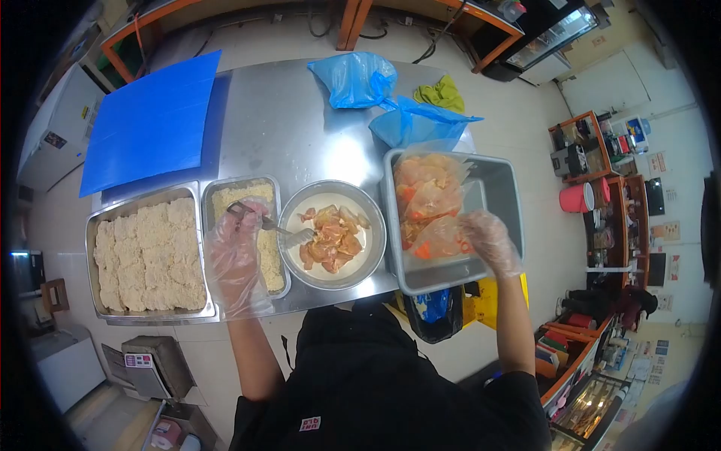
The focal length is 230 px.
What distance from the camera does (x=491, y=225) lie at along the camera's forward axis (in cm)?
39.7

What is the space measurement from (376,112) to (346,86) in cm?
14.5

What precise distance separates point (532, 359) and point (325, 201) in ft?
1.973

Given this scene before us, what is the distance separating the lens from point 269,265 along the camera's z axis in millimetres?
543

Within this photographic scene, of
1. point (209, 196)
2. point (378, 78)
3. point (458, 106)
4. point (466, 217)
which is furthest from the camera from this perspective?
point (458, 106)

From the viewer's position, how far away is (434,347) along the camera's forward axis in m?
1.822

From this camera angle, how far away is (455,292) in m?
1.120

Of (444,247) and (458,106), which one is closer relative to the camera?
(444,247)

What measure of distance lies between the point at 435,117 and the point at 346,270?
0.427 m

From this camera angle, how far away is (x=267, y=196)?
1.841 ft

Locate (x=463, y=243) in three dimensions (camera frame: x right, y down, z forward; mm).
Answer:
(213, 34, 483)

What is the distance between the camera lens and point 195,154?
45.9 centimetres

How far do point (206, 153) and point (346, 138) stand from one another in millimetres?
428

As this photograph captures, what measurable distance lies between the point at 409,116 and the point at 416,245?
0.305 metres

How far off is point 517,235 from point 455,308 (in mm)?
609

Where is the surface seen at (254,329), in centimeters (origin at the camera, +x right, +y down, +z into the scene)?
(-16.4, 14.8, 28.6)

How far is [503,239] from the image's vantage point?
15.45 inches

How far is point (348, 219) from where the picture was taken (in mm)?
564

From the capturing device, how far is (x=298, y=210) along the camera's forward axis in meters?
0.542

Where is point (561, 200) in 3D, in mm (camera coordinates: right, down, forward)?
(2776, -405, 2409)

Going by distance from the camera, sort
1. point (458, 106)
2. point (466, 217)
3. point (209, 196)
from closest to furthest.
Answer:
point (466, 217) → point (209, 196) → point (458, 106)

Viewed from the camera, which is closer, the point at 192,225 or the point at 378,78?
the point at 192,225

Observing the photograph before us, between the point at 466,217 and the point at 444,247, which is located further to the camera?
the point at 444,247
